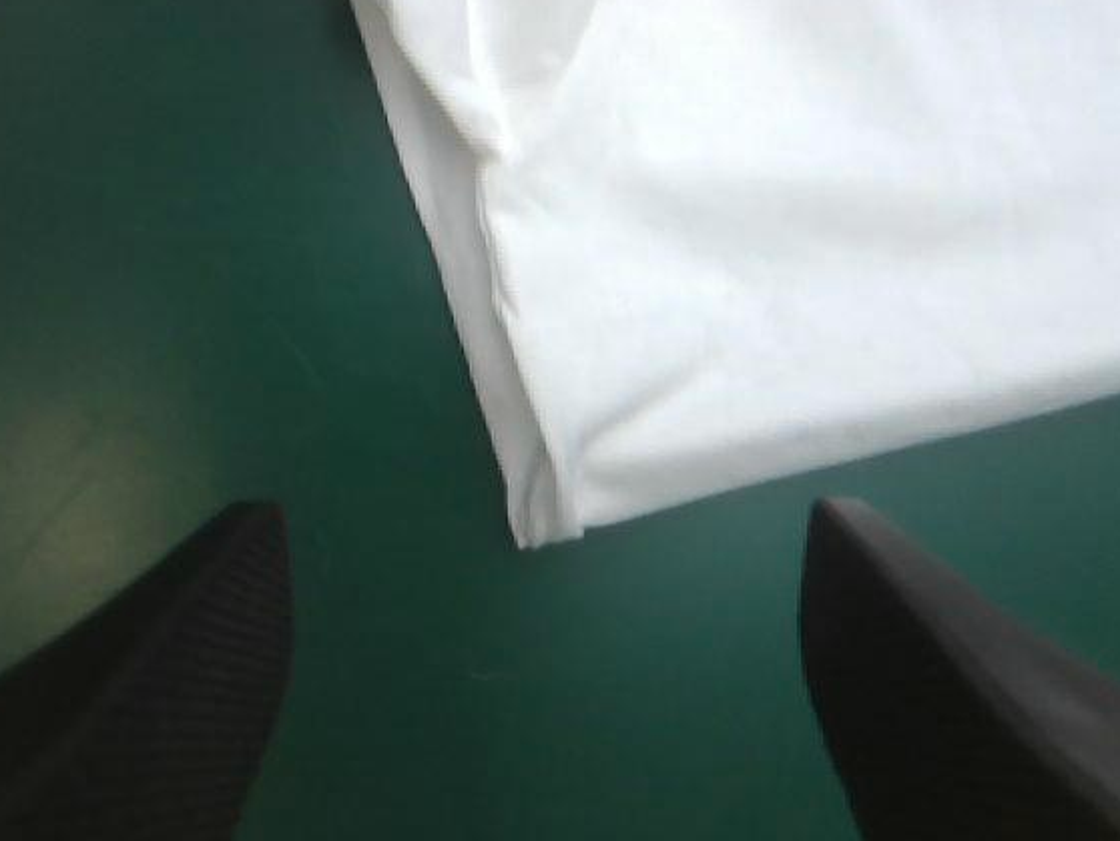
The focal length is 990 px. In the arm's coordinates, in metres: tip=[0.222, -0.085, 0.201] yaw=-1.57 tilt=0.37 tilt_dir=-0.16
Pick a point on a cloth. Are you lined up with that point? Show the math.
Cloth: at (799, 173)
Where the gripper would land: (517, 437)
Error right in the picture ≈ 0.072 m
Error up in the picture ≈ 0.065 m
Picture right, in the arm's axes = (cos(yaw), sin(yaw)) = (cos(-1.57), sin(-1.57)) = (0.001, -1.000)
Picture up, in the arm's axes = (-sin(yaw), cos(yaw)) = (1.000, 0.001)
Move = error right × picture right + error up × picture up = 0.072 × (0.001, -1.000) + 0.065 × (1.000, 0.001) = (0.065, -0.072) m
Goal = tip + move = (0.222, -0.085) + (0.065, -0.072) = (0.287, -0.157) m
Length of the move = √(0.065² + (-0.072)²) = 0.097 m
Lined up (within 0.02 m)? 0.097 ≥ 0.02, so no
